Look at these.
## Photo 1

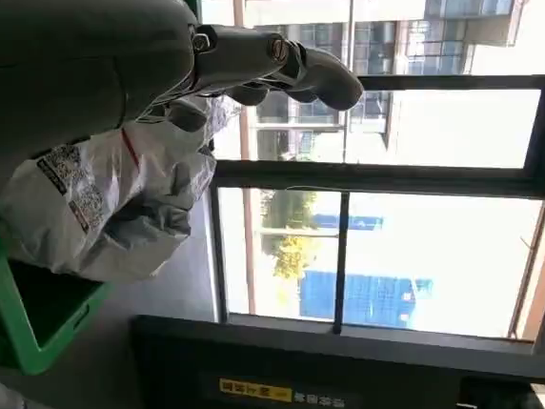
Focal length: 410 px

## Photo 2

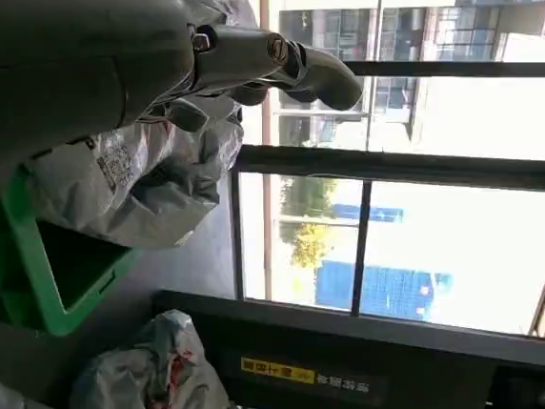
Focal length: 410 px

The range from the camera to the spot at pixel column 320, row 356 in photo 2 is 17.8 inches.
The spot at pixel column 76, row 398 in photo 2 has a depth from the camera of 12.8 inches.
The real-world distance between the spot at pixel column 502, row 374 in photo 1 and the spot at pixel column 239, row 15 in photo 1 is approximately 79.7 inches.
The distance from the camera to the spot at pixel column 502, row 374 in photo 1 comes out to 16.5 inches.
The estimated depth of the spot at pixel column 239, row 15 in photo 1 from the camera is 80.9 inches.
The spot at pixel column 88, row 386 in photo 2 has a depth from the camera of 12.8 inches.
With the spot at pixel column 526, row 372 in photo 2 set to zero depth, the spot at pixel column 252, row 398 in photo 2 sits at 3.2 inches.
